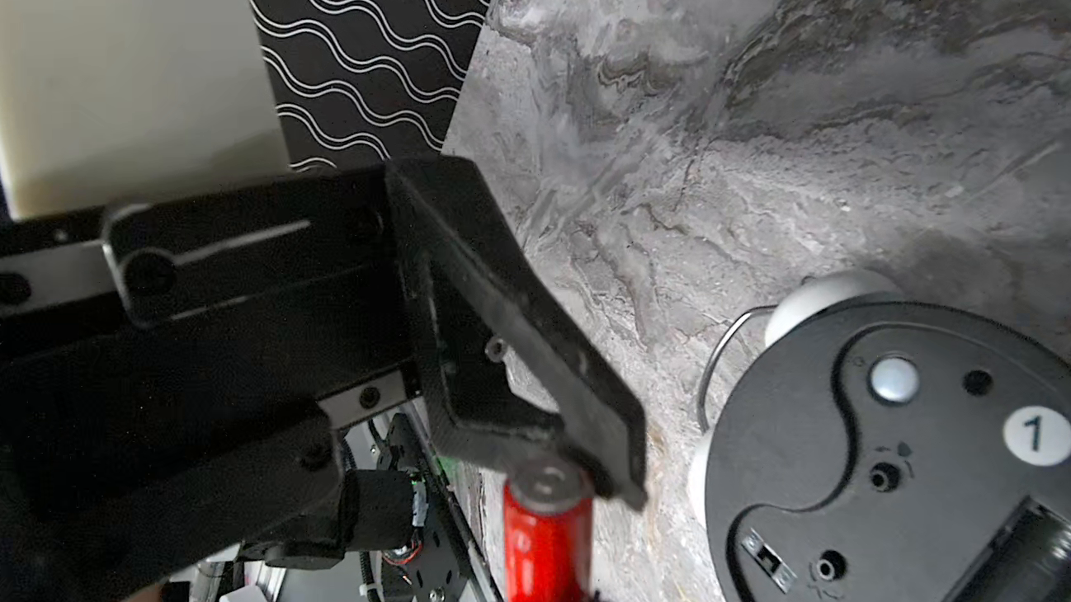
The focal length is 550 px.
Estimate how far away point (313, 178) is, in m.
0.135
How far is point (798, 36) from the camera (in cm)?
26.7
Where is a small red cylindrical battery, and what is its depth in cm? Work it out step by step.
Location: (544, 489)
Edge pixels: (506, 598), (589, 598)
Apparent size = 589 - 506 = 83 px
Real size ~ 1.3 cm
Distance from the camera = focal length * real size / apparent size = 550 * 1.3 / 83 = 8.6 cm
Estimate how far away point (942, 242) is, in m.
0.202
